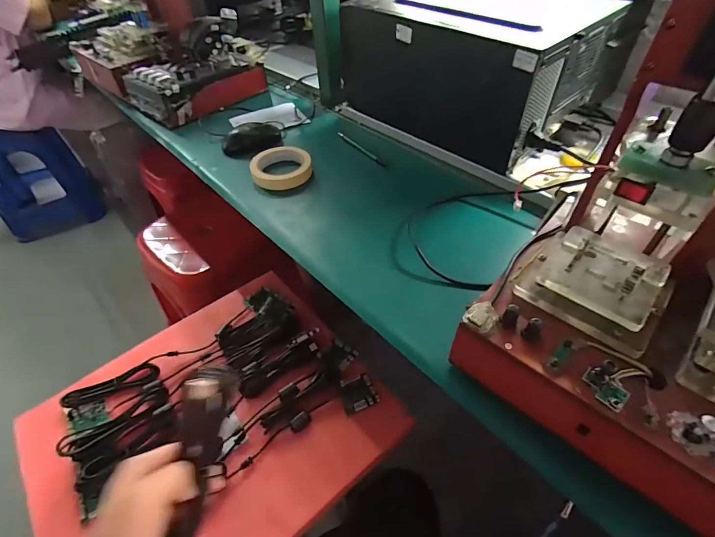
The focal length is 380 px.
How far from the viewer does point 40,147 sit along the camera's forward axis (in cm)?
145.3

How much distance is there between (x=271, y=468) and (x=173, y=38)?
934mm

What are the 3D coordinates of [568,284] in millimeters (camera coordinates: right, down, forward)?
(188, 15, 342)

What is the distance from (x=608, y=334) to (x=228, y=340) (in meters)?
0.59

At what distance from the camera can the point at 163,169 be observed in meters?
1.16

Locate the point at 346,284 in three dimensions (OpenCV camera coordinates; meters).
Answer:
(-0.014, 0.021, 0.495)

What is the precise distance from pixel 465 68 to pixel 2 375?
1603 mm

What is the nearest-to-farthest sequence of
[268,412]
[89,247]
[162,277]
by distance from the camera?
1. [268,412]
2. [162,277]
3. [89,247]

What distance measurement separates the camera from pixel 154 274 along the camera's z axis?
911 millimetres

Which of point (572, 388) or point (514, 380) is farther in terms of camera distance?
point (514, 380)

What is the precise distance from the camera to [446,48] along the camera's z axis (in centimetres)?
60.9

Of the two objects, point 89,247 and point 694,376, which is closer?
point 694,376

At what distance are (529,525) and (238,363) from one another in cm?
54.7

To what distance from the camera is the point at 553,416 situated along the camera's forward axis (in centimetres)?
33.1

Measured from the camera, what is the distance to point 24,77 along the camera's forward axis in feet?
4.18

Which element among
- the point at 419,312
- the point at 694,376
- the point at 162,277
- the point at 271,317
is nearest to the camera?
the point at 694,376

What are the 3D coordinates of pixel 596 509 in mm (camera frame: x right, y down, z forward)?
(196, 198, 314)

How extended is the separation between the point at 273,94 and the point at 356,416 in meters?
0.71

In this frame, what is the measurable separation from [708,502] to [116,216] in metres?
1.91

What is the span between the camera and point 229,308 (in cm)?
74.9

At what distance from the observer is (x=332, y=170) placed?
66.3 centimetres

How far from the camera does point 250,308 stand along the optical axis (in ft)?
2.47

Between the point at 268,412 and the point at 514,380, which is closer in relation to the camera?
the point at 514,380
